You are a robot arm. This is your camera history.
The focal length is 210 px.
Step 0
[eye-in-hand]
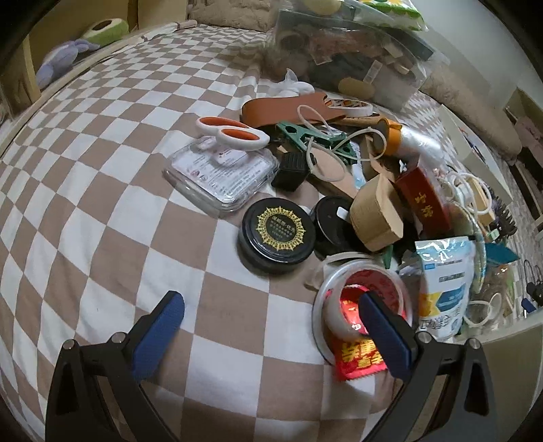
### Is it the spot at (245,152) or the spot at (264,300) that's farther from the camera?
The spot at (245,152).

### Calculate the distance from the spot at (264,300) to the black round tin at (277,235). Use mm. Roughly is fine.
40 millimeters.

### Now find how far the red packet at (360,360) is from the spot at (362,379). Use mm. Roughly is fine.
18 millimeters.

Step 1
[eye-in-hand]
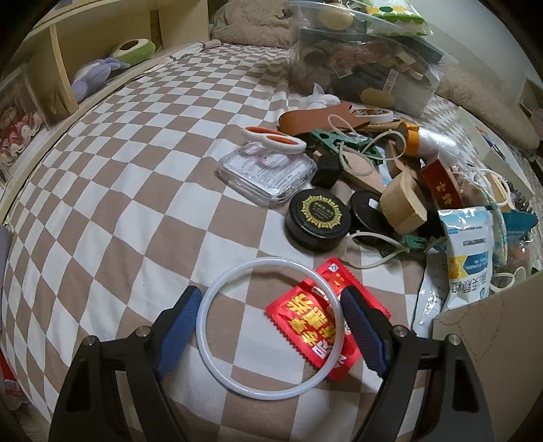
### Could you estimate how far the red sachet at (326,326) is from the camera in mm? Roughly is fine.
114 millimeters.

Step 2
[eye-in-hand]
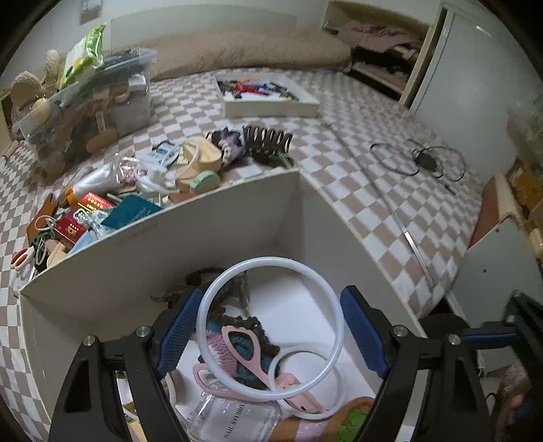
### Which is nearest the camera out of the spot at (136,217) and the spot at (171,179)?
The spot at (136,217).

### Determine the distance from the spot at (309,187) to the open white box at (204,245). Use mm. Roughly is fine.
100 millimeters.

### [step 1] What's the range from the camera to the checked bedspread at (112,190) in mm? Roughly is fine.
157 millimeters.

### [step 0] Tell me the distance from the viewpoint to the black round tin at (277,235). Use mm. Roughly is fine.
125 millimeters.

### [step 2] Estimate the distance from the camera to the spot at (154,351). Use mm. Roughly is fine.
63 millimeters.

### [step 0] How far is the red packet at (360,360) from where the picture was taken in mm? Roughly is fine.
103 millimeters.

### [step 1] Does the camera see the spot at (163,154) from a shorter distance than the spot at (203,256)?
Nope.

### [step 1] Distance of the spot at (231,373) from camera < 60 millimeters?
Nope.

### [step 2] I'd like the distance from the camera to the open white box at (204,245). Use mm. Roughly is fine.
174 millimeters.

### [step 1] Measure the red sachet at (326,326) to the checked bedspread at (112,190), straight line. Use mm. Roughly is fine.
214 millimeters.

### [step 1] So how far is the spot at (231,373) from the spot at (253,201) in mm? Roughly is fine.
125 millimeters.

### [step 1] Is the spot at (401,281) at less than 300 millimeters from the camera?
Yep.

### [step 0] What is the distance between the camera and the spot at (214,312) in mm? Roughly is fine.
109 millimeters.

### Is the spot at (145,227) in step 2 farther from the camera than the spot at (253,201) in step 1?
Nope.

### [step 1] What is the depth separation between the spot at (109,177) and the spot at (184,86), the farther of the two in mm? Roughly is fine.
144 millimeters.

